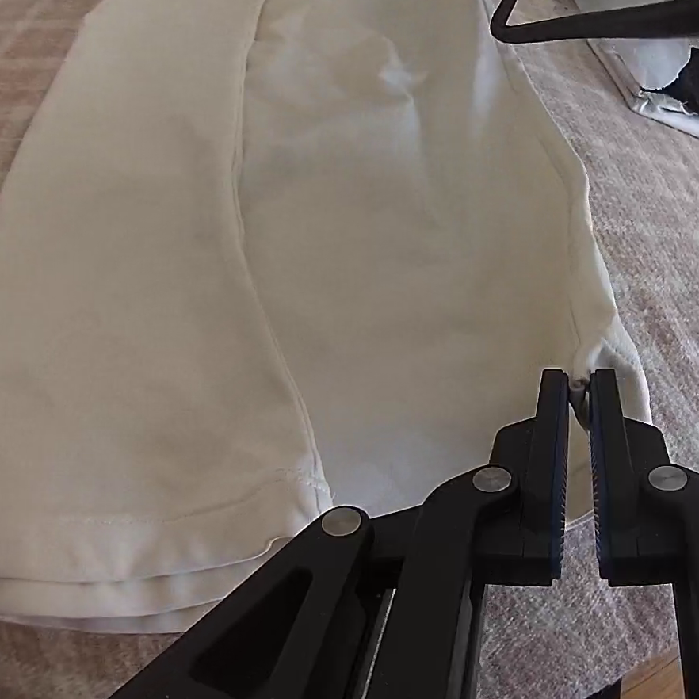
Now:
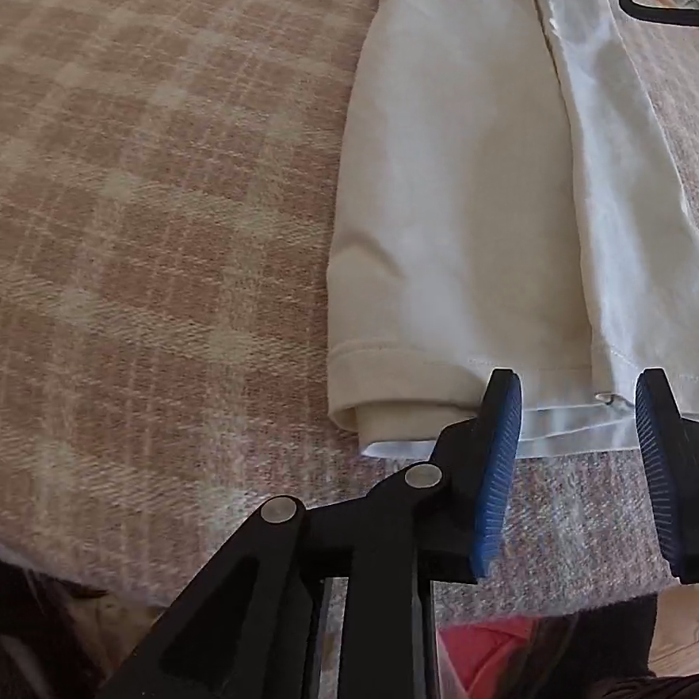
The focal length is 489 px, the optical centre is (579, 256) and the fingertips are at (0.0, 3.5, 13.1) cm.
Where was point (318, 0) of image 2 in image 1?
[13, 94]
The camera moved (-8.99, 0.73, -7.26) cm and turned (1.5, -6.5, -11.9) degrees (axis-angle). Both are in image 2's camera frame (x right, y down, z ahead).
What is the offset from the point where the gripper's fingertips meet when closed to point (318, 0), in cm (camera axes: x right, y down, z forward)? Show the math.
Same point in image 1: (13, 94)
Lens distortion: too large to triangulate
Estimated depth ≈ 18.6 cm
Right of the camera ≈ -12.5 cm
Down from the camera ≈ -12.3 cm
From the fingertips = (right, down, depth) - fingertips = (-12.5, -12.3, 18.6) - (0.0, 3.5, 13.1) = (-12.5, -15.8, 5.5) cm
Would the fingertips close on that exact spot? no
